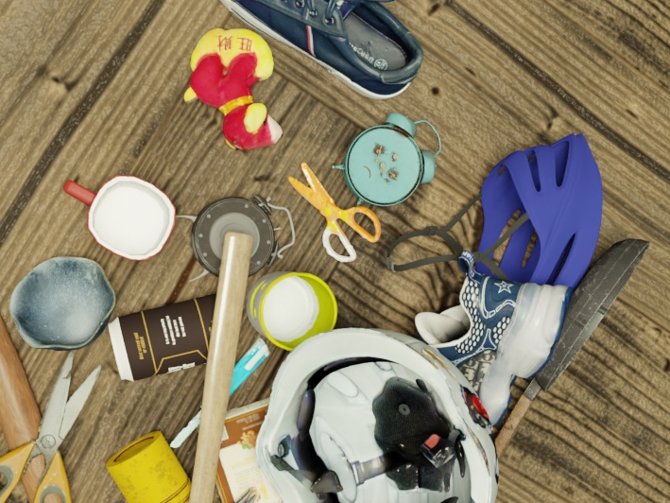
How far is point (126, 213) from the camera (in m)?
0.864
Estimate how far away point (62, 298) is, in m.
0.888
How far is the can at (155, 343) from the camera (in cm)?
93.9
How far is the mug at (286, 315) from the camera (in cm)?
94.4
